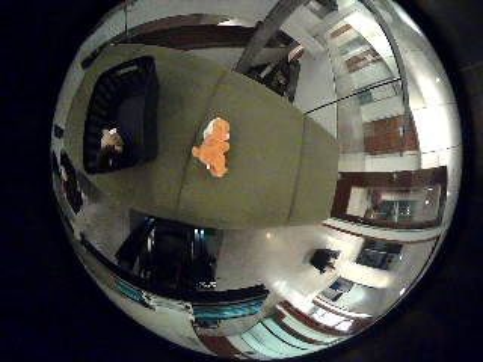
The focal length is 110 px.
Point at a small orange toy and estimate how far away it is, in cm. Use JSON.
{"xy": [212, 151], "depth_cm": 35.4}
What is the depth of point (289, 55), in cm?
442.7
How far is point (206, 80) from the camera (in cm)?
43.2
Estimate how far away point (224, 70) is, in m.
0.48
